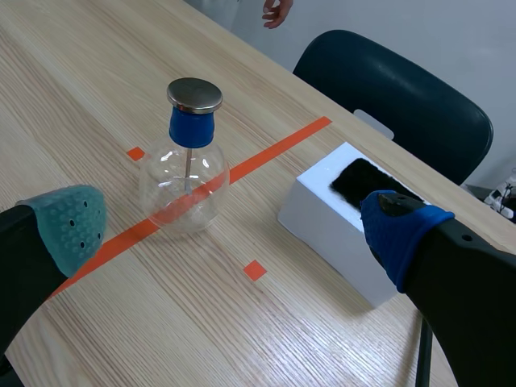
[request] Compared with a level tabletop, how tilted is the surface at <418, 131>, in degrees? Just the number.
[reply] 76
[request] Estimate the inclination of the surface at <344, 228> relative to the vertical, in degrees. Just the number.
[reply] 1
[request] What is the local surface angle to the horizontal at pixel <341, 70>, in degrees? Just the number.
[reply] 66
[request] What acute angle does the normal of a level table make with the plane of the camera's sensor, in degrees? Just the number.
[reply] 48
